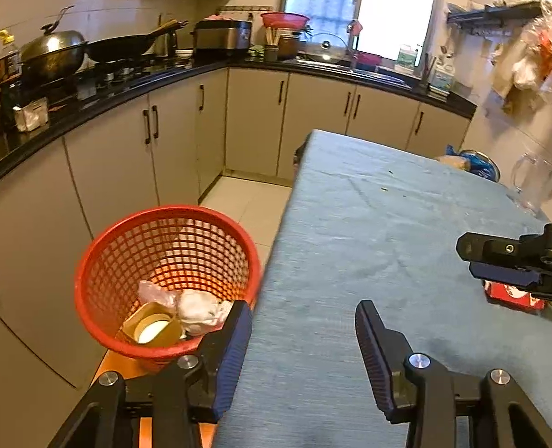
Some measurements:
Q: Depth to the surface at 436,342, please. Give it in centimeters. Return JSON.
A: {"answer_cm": 22.3}
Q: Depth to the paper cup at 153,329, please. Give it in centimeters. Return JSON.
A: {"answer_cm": 31.2}
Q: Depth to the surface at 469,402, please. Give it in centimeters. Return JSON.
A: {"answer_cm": 5.3}
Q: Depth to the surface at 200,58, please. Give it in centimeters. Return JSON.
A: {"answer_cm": 136.1}
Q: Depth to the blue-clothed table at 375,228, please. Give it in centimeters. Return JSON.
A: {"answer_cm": 36.1}
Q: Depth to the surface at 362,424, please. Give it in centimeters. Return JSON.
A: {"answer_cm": 16.3}
